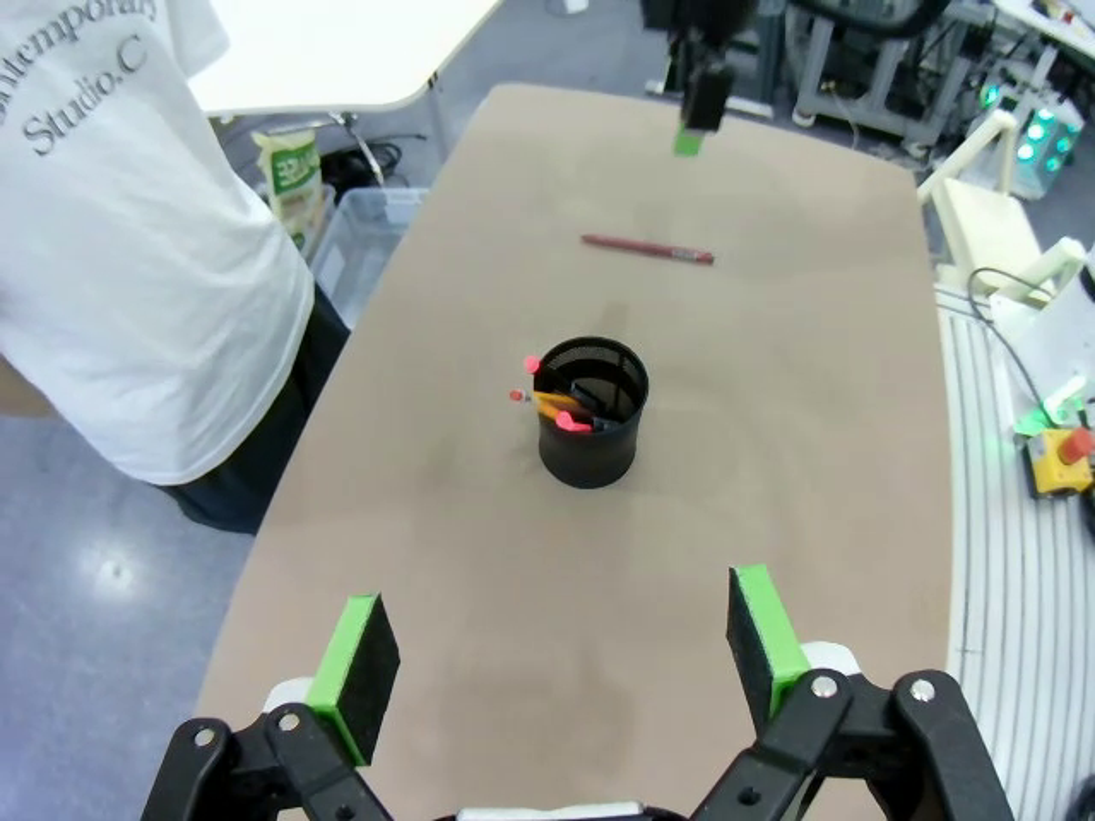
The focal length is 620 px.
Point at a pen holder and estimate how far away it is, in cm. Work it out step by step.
Position in the image: (594, 368)
Edges: (591, 337), (591, 488)
Size in pixels = 488 - 337 = 151 px
Real size ≈ 12.1 cm
Depth = focal length × real size / size in pixels = 620 × 12.1 / 151 = 49.7 cm
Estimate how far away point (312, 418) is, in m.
0.54
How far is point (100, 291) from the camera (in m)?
0.43
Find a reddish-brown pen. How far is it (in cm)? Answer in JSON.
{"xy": [671, 252], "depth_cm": 62.4}
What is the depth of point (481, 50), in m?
2.46
